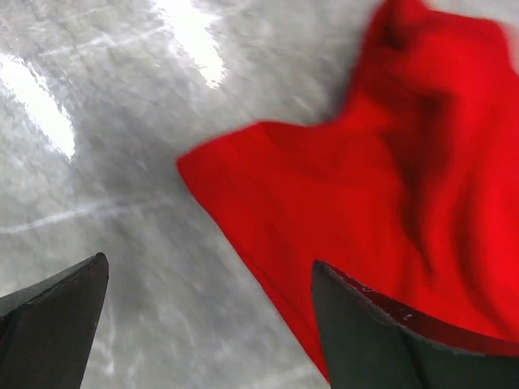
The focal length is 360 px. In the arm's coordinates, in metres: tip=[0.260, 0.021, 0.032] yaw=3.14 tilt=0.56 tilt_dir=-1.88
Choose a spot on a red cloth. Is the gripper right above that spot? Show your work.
Red cloth: pixel (396, 193)
Spot straight below the gripper: (199, 240)
Error right in the picture ~ 0.094 m
Error up in the picture ~ 0.023 m
Picture right, in the arm's axes = (cos(yaw), sin(yaw)) = (cos(3.14), sin(3.14)) = (-1.000, 0.002)
Picture up, in the arm's axes = (-sin(yaw), cos(yaw)) = (-0.002, -1.000)
Move = error right * picture right + error up * picture up = 0.094 * (-1.000, 0.002) + 0.023 * (-0.002, -1.000) = (-0.094, -0.023) m
New position = tip + move = (0.260, 0.021) + (-0.094, -0.023) = (0.166, -0.002) m
Length of the move = sqrt((-0.094)**2 + (-0.023)**2) = 0.097 m
Lined up (within 0.02 m)? 0.097 >= 0.02, so no
